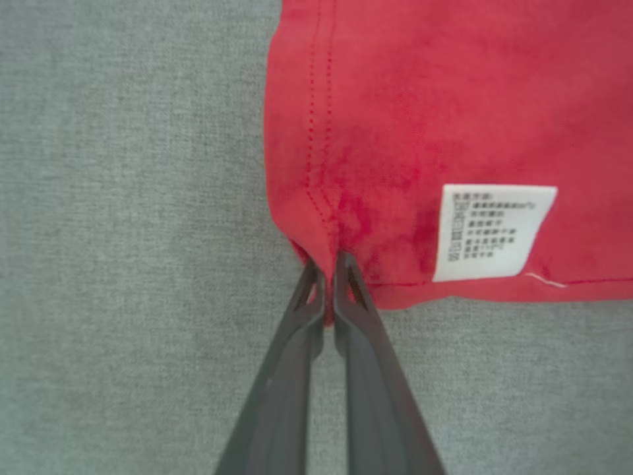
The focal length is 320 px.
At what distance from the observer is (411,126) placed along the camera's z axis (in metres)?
0.098

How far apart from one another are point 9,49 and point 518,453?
0.219 meters

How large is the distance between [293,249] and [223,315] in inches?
1.20

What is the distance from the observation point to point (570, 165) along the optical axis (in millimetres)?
98

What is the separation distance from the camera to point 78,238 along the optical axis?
0.333 ft

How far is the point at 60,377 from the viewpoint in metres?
0.104

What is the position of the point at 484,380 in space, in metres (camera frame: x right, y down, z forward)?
(0.055, 0.047, 0.105)

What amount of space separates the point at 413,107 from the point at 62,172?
111 millimetres

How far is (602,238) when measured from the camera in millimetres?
99

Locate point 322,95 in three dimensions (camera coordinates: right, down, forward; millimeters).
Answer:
(1, -42, 95)

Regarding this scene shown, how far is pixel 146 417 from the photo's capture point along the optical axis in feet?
0.347

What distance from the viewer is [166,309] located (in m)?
0.103

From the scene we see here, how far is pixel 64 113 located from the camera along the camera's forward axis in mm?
101

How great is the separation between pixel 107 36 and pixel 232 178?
0.062 meters

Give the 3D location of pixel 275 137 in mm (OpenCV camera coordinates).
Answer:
(-12, -30, 96)

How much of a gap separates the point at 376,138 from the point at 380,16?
3.8 cm

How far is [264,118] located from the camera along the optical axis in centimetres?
9.8

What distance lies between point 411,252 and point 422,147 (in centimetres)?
3.2
